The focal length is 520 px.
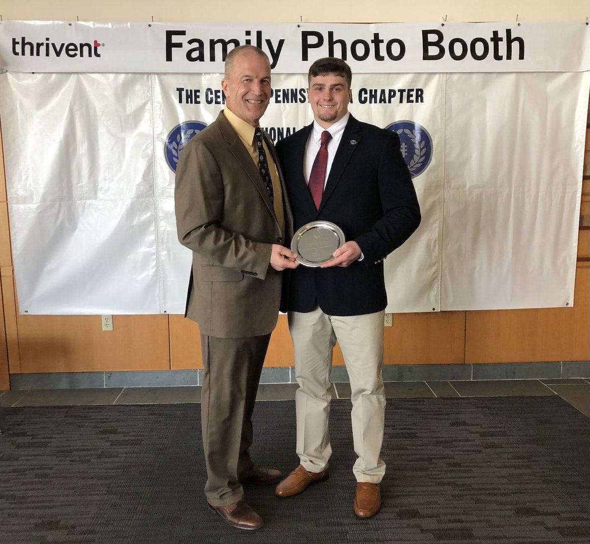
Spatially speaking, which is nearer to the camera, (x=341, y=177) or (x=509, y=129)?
(x=341, y=177)

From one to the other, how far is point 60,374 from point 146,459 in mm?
1338

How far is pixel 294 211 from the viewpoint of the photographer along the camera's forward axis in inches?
82.8

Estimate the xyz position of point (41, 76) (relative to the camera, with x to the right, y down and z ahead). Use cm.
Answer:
(-155, -120, 320)

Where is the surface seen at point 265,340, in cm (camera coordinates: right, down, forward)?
(-12, 28, 215)

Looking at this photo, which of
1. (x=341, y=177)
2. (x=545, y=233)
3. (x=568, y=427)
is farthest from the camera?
(x=545, y=233)

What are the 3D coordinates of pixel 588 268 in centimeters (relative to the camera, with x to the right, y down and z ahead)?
(202, -3, 360)

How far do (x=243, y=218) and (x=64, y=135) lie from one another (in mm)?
1924

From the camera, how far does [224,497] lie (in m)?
2.07

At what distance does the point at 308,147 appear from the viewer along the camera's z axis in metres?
2.15

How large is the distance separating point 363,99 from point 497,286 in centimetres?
153

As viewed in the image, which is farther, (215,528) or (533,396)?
(533,396)

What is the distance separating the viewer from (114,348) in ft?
11.7

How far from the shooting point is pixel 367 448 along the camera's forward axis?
84.7 inches

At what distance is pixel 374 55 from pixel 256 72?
1599 mm

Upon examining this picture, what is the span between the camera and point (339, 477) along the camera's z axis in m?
2.39

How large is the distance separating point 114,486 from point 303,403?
36.8 inches

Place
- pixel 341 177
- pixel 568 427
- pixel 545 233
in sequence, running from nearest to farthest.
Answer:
pixel 341 177 → pixel 568 427 → pixel 545 233

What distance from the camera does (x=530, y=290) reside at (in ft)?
11.7

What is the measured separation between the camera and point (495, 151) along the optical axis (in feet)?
11.0

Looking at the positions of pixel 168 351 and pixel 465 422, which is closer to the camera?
pixel 465 422

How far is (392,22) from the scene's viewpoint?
10.8 ft

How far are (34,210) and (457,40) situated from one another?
285 cm
